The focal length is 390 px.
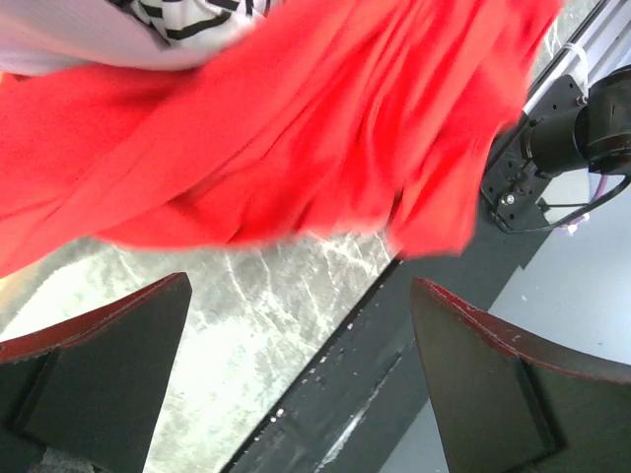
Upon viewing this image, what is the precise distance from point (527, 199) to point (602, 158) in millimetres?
91

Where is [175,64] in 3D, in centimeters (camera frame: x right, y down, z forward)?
(-7.2, -9.0, 19.8)

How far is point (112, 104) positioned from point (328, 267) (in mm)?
214

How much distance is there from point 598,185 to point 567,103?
10.9 centimetres

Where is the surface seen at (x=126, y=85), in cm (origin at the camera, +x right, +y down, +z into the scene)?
(-9.7, -8.0, 19.8)

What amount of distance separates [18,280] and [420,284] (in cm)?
27.8

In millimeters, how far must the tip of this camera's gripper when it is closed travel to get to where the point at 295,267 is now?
190

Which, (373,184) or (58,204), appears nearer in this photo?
(58,204)

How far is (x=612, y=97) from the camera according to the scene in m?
0.320

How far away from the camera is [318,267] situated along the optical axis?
0.347 metres

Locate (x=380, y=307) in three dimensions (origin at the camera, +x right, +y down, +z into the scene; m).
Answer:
(0.062, 0.065, 0.365)

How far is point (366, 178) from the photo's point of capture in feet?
0.885

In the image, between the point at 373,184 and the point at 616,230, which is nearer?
the point at 373,184

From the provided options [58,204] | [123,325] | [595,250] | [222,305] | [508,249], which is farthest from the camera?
[595,250]

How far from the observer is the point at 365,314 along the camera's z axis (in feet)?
1.183

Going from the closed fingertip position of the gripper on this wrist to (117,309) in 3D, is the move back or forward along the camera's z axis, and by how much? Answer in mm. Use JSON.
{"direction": "back", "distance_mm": 46}

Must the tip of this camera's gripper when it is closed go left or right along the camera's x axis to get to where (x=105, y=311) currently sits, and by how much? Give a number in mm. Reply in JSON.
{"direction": "left", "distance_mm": 50}

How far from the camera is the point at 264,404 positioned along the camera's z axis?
32.8 centimetres

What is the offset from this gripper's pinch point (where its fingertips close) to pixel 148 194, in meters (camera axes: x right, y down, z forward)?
(-0.087, -0.043, 0.067)

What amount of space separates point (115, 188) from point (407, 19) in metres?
0.196

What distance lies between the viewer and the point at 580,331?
17.93 inches

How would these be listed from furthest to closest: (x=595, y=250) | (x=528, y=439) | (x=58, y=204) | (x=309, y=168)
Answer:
(x=595, y=250)
(x=309, y=168)
(x=58, y=204)
(x=528, y=439)

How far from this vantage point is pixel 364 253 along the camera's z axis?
0.363 metres

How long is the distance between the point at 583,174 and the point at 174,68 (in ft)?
1.559

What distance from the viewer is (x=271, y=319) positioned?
331mm

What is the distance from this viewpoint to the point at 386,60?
0.229 meters
